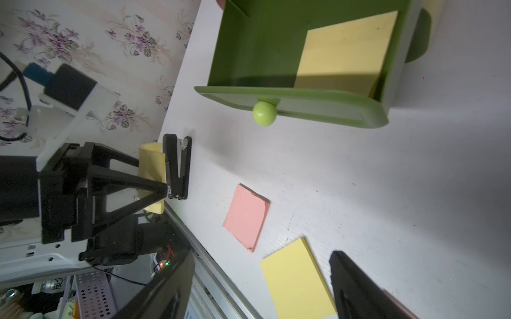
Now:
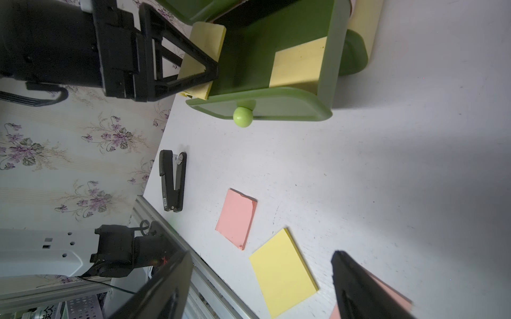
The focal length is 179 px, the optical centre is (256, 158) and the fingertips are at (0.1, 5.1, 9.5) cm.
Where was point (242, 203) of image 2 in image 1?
[253, 202]
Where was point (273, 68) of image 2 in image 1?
[303, 52]
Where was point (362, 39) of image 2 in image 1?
[430, 18]
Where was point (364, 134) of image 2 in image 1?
[409, 141]
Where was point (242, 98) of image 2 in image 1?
[267, 94]
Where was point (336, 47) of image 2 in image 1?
[409, 31]
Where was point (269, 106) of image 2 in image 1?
[300, 104]
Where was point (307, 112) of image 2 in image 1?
[352, 116]
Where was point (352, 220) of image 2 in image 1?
[385, 242]
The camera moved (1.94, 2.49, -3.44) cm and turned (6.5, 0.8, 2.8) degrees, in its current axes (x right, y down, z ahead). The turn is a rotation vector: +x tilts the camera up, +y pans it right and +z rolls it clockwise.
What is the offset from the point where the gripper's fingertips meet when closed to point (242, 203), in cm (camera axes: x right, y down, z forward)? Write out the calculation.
Match in image 1: (253, 202)
Lens distortion: small
Corrected for the turn = (253, 202) rotated by (-6.5, -0.8, -2.8) degrees = (253, 224)
Parallax in y = 224 - 203 = 21 px
Pixels from centre = 224 - 158 = 66 px
Depth = (focal length * move down - pixels from centre * move ahead) / parallax = (179 * 2.49 - 66 * (-3.44)) / 21 = (445.71 - (-227.04)) / 21 = 672.75 / 21 = 32.0 cm
Right of the camera ~ -2.5 cm
Down from the camera ~ 7.4 cm
Offset = (right, down, depth) - fingertips = (-2.5, 7.4, 32.0) - (0.1, 5.1, 9.5) = (-2.6, 2.3, 22.5) cm
Between the fingers? no
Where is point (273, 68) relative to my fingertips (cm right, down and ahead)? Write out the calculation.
Match in image 1: (303, 52)
Lens distortion: small
Corrected for the turn = (303, 52) rotated by (-6.5, -0.8, -2.8) degrees = (293, 76)
Parallax in x = 293 - 273 = 20 px
Pixels from centre = 293 - 256 = 37 px
Depth = (focal length * move right - pixels from centre * move ahead) / parallax = (179 * 1.94 - 37 * (-3.44)) / 20 = (347.26 - (-127.28)) / 20 = 474.54 / 20 = 23.7 cm
Right of the camera ~ 2.3 cm
Down from the camera ~ -11.1 cm
Offset = (right, down, depth) - fingertips = (2.3, -11.1, 23.7) - (0.1, 5.1, 9.5) = (2.2, -16.2, 14.2) cm
Between the fingers? no
